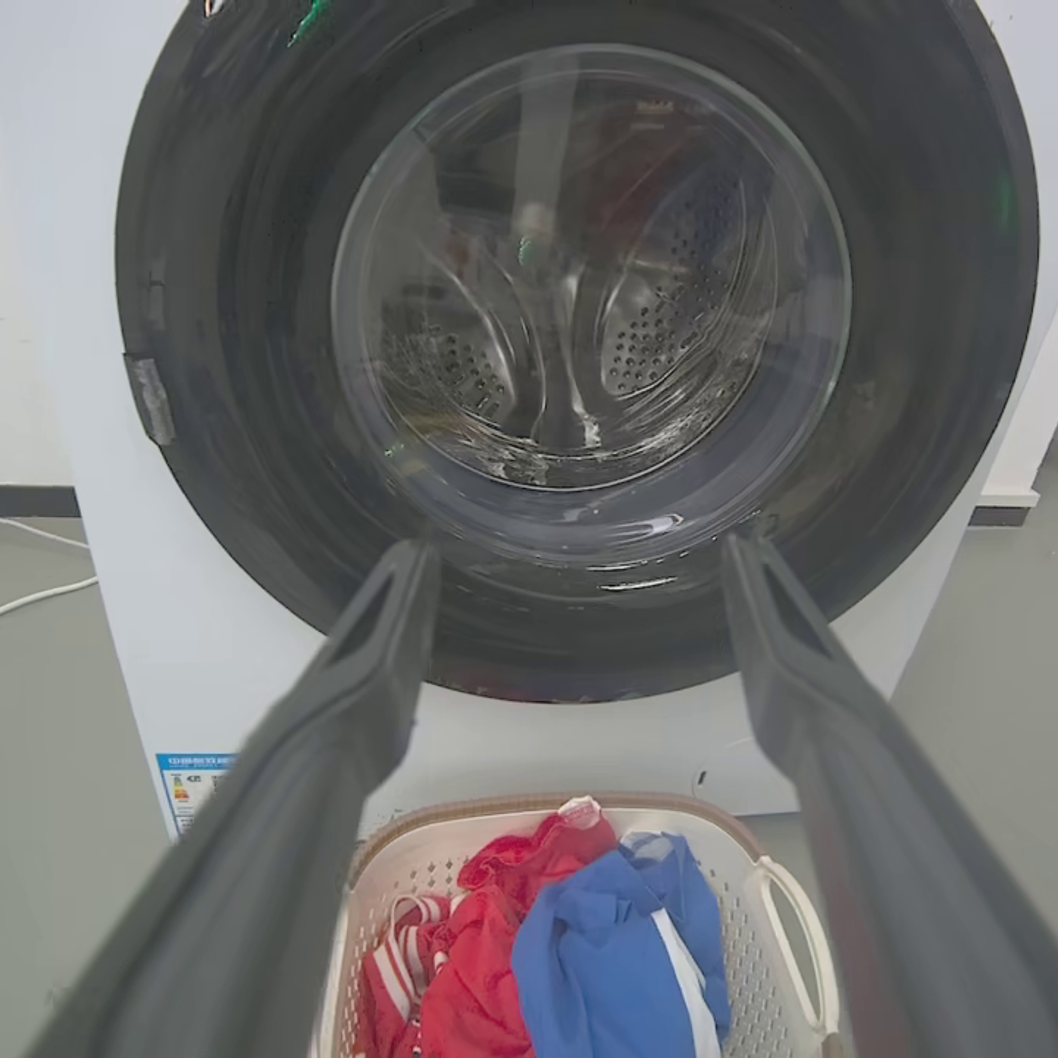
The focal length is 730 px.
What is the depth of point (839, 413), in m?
0.45
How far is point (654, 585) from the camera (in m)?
0.50
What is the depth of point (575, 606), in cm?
49.5
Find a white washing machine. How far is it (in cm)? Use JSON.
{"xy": [535, 284], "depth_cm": 44.9}
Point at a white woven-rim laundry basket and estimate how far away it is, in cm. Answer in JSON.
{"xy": [418, 850], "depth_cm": 52.1}
